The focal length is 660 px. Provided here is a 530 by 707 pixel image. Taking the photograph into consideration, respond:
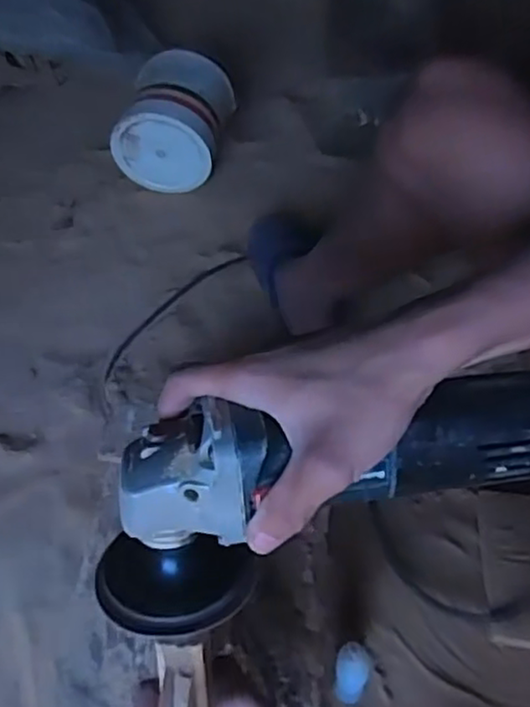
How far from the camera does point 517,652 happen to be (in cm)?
69.0

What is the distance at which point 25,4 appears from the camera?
3.854 ft

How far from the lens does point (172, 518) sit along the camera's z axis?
365mm

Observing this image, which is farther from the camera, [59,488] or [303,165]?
[303,165]

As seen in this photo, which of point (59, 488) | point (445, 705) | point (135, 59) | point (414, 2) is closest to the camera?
point (445, 705)

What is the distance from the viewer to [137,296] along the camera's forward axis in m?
1.049

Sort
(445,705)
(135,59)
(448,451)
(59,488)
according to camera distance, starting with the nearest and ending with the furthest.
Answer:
1. (448,451)
2. (445,705)
3. (59,488)
4. (135,59)

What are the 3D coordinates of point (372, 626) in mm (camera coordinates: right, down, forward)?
(108, 275, 731)

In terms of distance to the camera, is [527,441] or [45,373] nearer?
[527,441]

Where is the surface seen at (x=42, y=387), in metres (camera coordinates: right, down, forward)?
(-0.313, 0.045, 0.923)

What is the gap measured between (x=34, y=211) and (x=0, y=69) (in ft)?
1.290

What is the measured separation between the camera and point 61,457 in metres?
0.848

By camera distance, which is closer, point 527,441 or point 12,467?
point 527,441

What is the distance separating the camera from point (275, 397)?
35.4 centimetres

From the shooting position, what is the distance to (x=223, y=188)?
1143 millimetres

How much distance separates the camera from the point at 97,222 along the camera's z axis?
1104 millimetres

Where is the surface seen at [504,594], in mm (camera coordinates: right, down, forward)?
(233, 231, 700)

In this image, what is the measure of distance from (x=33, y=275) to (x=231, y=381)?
77.4 cm

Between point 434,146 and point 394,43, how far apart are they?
0.721 meters

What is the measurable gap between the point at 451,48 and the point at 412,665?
912 millimetres

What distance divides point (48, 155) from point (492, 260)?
98.7 cm

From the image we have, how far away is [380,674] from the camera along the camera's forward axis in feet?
2.250

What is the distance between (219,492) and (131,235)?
32.12 inches
